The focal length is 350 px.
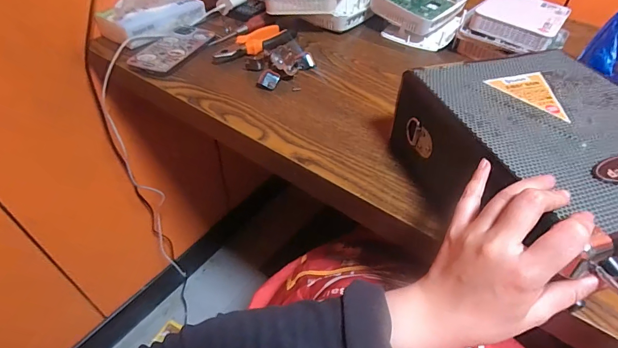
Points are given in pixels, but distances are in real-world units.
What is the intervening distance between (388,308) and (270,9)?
496 millimetres

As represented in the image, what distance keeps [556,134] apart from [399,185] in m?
0.148

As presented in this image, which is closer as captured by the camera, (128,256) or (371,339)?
(371,339)

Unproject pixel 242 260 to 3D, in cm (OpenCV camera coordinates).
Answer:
(-21.2, 28.1, 115.5)

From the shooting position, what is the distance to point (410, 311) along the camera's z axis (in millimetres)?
248

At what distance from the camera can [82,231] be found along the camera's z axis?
761mm

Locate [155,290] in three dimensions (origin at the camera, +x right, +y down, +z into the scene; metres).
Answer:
(-0.424, 0.322, 1.001)

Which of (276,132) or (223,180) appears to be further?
(223,180)

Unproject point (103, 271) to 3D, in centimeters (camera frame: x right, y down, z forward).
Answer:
(-49.1, 23.3, 86.9)

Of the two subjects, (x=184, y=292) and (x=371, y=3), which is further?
(x=184, y=292)

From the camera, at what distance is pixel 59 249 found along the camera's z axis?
753 millimetres

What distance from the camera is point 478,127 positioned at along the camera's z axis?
294mm

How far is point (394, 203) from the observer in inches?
14.13

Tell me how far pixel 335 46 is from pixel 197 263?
78.3 centimetres

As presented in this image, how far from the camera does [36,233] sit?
2.250 ft

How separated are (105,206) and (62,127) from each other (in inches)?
8.92

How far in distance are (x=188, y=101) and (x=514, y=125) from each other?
37.3cm

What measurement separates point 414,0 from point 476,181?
0.507 metres

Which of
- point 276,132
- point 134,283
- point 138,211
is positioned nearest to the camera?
point 276,132

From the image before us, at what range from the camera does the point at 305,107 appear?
465mm

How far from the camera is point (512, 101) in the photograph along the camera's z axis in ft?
1.059

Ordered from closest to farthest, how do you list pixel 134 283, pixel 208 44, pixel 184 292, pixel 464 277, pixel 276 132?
pixel 464 277, pixel 276 132, pixel 208 44, pixel 134 283, pixel 184 292

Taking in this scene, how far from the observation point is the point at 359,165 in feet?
1.294
